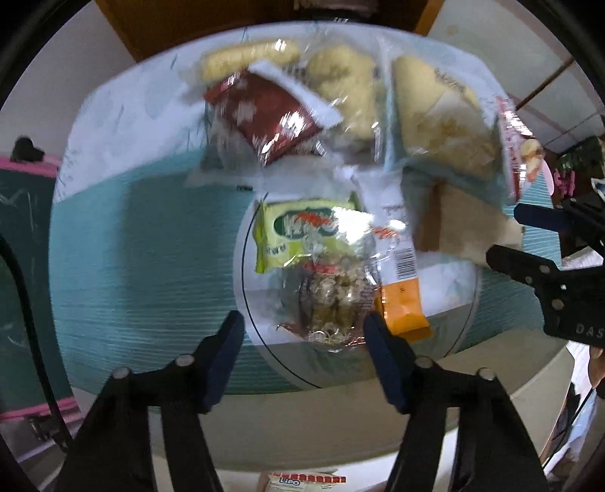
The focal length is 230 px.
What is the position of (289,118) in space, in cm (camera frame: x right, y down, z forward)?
(-0.6, -6.7, 10.0)

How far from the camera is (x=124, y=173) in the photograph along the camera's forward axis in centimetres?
15.6

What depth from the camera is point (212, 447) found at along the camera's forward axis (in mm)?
82

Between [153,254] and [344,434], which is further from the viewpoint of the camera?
[153,254]

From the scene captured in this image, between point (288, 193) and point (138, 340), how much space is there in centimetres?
16.4

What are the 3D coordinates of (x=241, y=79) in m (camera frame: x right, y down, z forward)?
(-0.034, -0.101, 0.102)

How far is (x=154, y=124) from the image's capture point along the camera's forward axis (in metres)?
0.16

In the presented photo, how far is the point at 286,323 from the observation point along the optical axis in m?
0.15

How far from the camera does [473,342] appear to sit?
0.490 ft

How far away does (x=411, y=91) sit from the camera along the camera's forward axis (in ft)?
0.39

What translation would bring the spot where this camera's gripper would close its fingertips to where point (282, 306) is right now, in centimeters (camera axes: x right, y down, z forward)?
(-1.2, -0.2, 2.0)

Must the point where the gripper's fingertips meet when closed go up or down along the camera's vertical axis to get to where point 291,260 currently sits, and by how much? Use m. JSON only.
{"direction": "up", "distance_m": 0.032}

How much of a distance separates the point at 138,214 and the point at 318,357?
0.18 m

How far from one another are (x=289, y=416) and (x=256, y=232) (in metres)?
0.11

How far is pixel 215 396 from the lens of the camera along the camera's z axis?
0.222ft

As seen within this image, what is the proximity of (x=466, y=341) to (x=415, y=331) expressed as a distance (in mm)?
71

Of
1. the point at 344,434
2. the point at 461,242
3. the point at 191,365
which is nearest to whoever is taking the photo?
the point at 191,365

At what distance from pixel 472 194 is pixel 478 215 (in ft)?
0.07

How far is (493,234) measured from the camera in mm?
142

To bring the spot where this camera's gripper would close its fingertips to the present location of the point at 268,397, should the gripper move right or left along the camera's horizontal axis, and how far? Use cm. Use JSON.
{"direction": "left", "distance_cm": 2.2}

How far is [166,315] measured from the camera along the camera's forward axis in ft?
0.49

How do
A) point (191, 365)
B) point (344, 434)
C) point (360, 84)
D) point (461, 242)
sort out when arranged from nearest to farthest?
point (191, 365)
point (344, 434)
point (360, 84)
point (461, 242)

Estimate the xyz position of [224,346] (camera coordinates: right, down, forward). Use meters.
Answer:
(-0.031, 0.036, 0.085)

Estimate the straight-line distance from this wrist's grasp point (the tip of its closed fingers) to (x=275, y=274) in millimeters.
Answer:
36

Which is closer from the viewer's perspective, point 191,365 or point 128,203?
point 191,365

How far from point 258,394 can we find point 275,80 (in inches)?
7.86

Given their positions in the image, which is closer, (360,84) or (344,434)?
(344,434)
